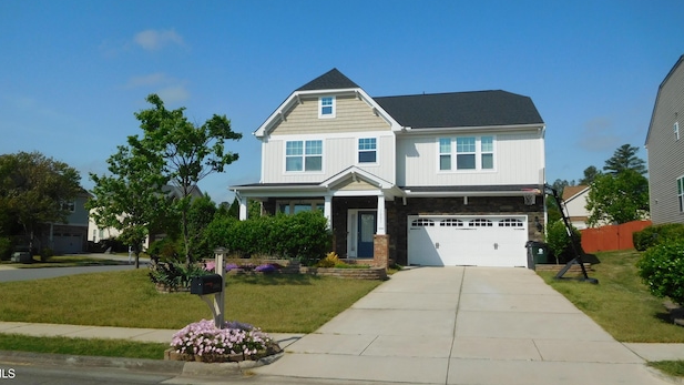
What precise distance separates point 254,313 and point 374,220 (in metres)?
11.9

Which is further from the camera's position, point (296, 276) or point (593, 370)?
point (296, 276)

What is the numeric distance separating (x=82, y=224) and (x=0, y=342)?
4310 centimetres

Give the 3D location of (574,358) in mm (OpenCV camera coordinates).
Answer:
(3472, 2480, 8153)

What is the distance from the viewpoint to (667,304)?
1210 cm

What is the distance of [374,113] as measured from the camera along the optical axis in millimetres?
22988

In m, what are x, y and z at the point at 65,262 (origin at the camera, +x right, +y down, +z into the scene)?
(-18.16, 4.59, 35.79)

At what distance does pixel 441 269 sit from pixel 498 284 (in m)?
4.68

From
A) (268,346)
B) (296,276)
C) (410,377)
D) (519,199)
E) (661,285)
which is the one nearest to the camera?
(410,377)

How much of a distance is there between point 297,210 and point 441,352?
1553 centimetres

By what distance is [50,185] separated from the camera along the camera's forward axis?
118ft

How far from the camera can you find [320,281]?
659 inches

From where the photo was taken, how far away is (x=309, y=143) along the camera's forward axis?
23647 mm

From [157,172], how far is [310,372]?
10.5 meters

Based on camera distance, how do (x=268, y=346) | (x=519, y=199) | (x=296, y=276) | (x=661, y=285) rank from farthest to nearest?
(x=519, y=199)
(x=296, y=276)
(x=661, y=285)
(x=268, y=346)

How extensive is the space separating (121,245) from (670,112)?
46.6 metres

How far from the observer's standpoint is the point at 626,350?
865cm

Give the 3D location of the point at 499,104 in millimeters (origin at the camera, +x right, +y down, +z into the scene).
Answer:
(7017, -3906, 24345)

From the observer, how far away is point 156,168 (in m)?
16.2

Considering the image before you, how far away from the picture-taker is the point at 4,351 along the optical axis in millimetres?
8577

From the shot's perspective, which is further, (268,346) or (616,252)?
(616,252)

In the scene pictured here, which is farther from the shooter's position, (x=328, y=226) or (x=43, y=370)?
(x=328, y=226)

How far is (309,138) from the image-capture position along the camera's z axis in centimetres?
2362
